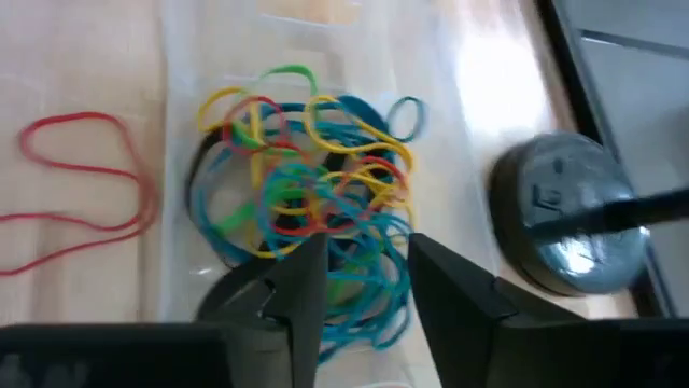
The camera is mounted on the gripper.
lateral correction for the black round-based stand at (565, 227):
Right
end effector approach offset of the black round-based stand at (565, 227):
125 millimetres
